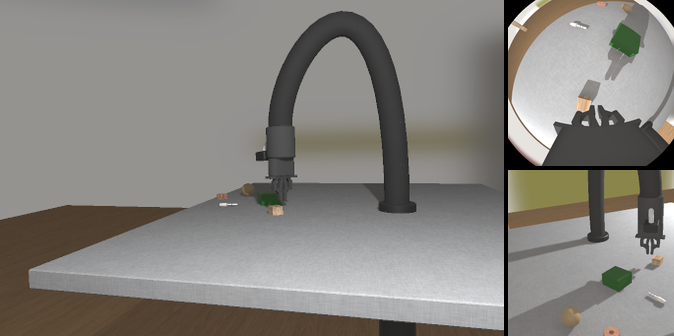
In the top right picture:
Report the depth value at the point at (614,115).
2.6 inches.
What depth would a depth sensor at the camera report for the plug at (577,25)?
4.1 inches.
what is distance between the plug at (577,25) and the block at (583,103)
7.1 inches.
